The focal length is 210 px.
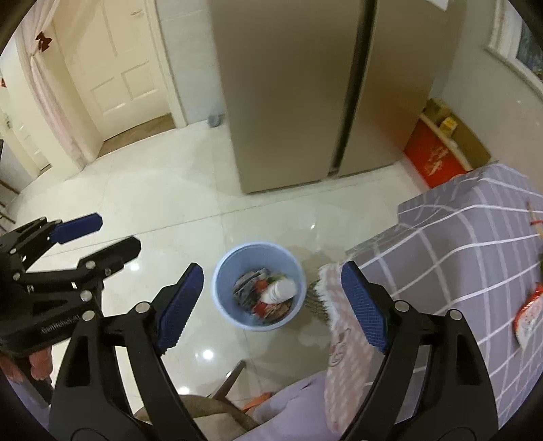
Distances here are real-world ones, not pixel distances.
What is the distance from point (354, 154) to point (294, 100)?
427 millimetres

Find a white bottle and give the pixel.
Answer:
(279, 290)

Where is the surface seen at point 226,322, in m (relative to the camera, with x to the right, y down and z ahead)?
(-0.169, 0.412, 0.667)

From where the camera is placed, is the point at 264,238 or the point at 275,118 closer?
the point at 275,118

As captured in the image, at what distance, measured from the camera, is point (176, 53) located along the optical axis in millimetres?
856

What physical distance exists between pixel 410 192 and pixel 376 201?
254mm

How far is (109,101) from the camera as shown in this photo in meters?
1.091

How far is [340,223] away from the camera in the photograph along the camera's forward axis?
2.899 feet

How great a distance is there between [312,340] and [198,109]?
4.692ft

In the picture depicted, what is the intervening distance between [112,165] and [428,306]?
1.644 meters

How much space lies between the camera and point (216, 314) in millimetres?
684

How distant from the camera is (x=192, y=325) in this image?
65.6 cm

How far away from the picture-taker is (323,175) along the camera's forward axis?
97.1 cm

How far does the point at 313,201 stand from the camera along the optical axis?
0.944 meters

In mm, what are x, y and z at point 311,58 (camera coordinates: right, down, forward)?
(108, -427, 477)

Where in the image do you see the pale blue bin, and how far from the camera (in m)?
(238, 265), 0.621 m

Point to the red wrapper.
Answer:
(529, 317)

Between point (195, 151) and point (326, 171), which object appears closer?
point (326, 171)

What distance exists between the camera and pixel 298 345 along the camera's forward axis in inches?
24.46

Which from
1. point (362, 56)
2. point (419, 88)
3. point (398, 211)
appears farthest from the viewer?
point (419, 88)
